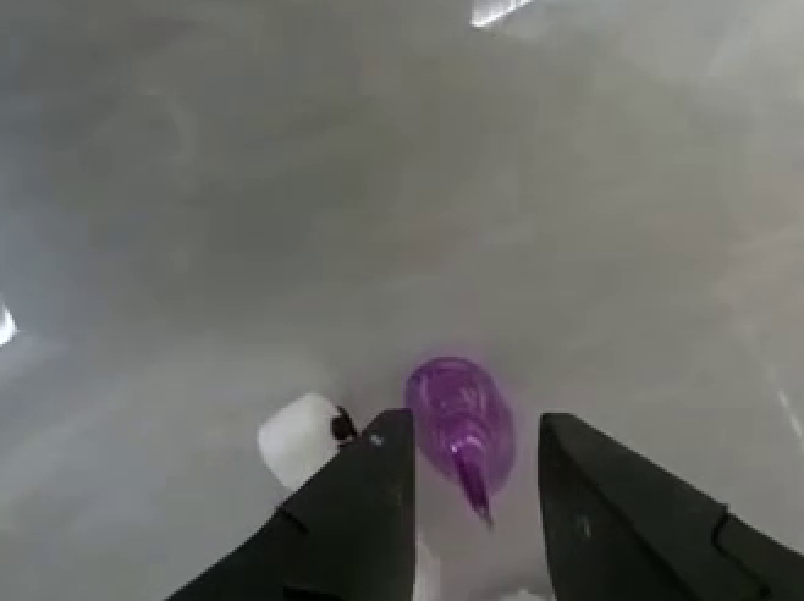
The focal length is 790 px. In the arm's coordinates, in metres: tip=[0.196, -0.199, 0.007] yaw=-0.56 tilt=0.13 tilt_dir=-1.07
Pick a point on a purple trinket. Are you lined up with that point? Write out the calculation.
Purple trinket: pixel (458, 411)
Spot straight below the gripper: (465, 401)
Offset right in the image ≈ -0.002 m
Offset up in the image ≈ -0.001 m
Image right, in the arm's axes = (cos(yaw), sin(yaw)) = (cos(-0.56), sin(-0.56)) = (0.847, -0.531)
Image up, in the arm's axes = (-sin(yaw), cos(yaw)) = (0.531, 0.847)
Move = offset right × image right + offset up × image up = -0.002 × (0.847, -0.531) + (-0.001) × (0.531, 0.847) = (-0.002, 0.000) m
New position = tip + move = (0.196, -0.199) + (-0.002, 0.000) = (0.194, -0.199) m
Distance to move = √((-0.002)² + 0.000²) = 0.002 m
Lined up (within 0.02 m)? 0.002 < 0.02, so yes
